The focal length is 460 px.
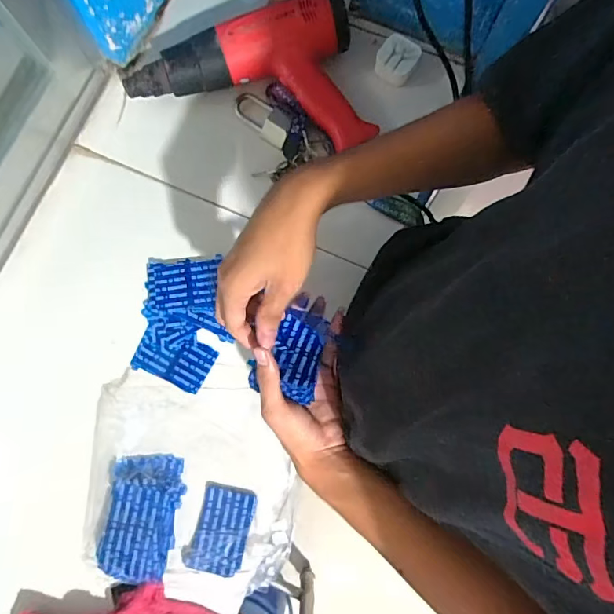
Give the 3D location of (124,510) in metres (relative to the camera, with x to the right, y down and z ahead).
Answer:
(-0.191, 0.213, 0.477)

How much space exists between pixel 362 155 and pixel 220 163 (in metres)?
0.27

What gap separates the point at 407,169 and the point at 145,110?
358 mm

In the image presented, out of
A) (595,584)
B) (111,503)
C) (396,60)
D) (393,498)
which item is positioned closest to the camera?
(595,584)

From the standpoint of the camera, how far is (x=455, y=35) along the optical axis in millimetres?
543

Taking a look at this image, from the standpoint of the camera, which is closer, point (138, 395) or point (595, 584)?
point (595, 584)

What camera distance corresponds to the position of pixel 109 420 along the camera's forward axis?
50.7 centimetres

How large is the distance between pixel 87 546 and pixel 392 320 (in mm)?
413

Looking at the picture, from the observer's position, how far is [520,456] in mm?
208

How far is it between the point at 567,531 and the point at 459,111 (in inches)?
12.26

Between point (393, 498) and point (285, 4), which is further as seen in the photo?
point (285, 4)

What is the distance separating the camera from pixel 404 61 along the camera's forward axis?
1.791 feet

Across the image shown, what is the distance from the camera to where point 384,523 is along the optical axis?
1.240 feet

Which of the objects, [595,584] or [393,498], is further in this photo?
[393,498]

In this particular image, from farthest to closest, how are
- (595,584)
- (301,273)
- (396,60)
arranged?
(396,60)
(301,273)
(595,584)

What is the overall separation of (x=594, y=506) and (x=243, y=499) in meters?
0.39

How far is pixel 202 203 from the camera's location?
1.815ft

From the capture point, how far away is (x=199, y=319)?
1.730ft

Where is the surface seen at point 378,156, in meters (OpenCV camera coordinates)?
(0.055, -0.116, 0.352)

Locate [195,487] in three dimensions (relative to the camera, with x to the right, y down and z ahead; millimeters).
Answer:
(-122, 197, 499)

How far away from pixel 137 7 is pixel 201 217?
0.27 meters

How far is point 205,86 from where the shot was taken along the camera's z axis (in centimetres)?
54.7

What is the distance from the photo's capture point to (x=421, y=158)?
37.1 centimetres
